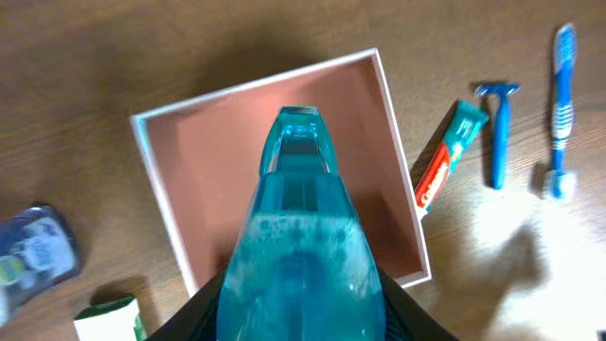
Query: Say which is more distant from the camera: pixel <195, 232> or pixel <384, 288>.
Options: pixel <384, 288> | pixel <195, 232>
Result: pixel <195, 232>
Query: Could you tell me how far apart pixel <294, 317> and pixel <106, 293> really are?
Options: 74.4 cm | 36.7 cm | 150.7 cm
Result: 36.7 cm
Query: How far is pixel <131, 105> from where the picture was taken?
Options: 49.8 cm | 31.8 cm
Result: 31.8 cm
